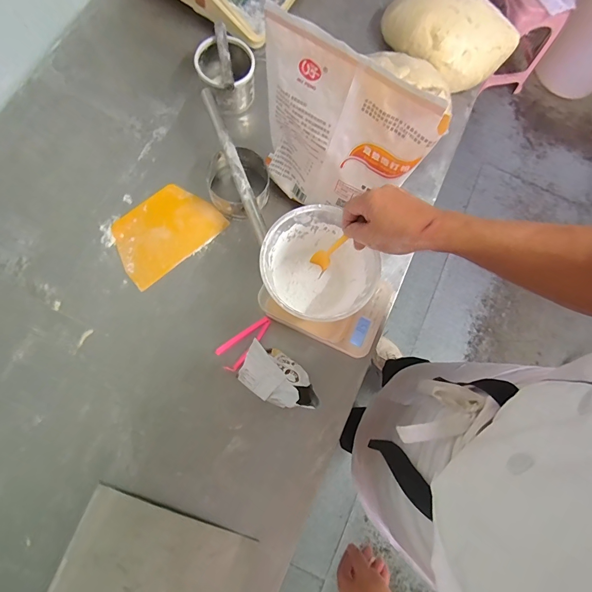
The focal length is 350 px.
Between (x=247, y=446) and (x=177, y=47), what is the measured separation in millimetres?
819

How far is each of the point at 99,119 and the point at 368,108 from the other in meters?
0.566

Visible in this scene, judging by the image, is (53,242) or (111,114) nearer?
(53,242)

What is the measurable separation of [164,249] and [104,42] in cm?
50.2

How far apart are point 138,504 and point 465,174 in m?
1.818

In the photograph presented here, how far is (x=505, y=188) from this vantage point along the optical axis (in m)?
1.748

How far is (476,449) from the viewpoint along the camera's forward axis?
348 millimetres

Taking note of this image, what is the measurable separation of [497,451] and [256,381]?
312 millimetres

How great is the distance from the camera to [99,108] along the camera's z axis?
69.8 cm

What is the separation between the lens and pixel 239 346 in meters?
0.594

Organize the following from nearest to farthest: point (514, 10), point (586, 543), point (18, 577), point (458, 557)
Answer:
point (586, 543) < point (458, 557) < point (18, 577) < point (514, 10)

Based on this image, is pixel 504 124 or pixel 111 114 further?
pixel 504 124

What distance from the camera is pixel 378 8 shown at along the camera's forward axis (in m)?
0.799

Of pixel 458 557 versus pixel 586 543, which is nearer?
pixel 586 543

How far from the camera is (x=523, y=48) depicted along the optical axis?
180.2 centimetres

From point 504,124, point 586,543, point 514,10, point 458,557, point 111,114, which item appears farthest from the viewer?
point 504,124

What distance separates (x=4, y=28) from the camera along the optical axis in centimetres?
66.6

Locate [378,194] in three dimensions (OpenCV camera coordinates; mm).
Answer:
(100, -123, 421)

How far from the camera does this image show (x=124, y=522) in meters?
0.528

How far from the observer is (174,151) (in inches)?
26.55

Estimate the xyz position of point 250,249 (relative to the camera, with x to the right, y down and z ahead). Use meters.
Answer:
(-0.084, -0.086, 0.648)

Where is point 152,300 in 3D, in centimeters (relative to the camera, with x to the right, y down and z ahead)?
(-25.0, 0.9, 60.4)

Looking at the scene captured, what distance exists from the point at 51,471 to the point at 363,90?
71.6cm
